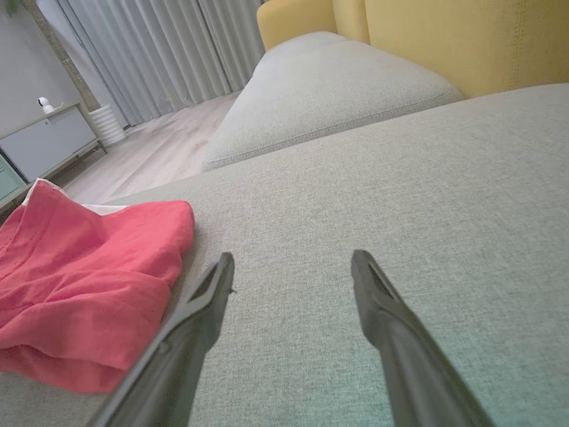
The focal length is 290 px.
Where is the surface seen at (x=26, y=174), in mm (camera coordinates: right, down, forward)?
(-1794, -275, 2028)

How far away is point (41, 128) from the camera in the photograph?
2220 millimetres

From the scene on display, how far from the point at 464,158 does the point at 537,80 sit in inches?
13.98

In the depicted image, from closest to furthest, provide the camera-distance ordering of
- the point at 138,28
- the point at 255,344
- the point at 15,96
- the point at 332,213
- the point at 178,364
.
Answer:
the point at 178,364
the point at 255,344
the point at 332,213
the point at 15,96
the point at 138,28

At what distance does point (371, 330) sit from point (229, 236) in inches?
7.28

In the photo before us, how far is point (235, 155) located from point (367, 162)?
36.6 cm

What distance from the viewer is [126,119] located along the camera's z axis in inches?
148.15

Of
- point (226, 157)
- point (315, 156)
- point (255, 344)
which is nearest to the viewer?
point (255, 344)

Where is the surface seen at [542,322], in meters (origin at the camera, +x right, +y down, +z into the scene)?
(0.121, 0.051, 0.128)

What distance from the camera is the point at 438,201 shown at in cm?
21.1

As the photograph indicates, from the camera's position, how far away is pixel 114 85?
3567 mm

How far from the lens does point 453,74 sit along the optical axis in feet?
1.99

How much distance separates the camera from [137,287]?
17.6 cm

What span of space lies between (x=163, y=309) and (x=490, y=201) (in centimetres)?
23.2

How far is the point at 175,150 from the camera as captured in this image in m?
2.13

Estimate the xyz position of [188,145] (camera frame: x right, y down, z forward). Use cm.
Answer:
(-69.0, -49.1, 216.3)

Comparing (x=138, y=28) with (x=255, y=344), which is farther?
(x=138, y=28)

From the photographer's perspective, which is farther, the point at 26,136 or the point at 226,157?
the point at 26,136

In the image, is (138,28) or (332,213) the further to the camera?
(138,28)

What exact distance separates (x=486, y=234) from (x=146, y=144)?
2.88m

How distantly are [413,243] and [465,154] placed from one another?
0.12 m

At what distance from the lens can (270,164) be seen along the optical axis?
365 millimetres

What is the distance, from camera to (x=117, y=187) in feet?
6.05
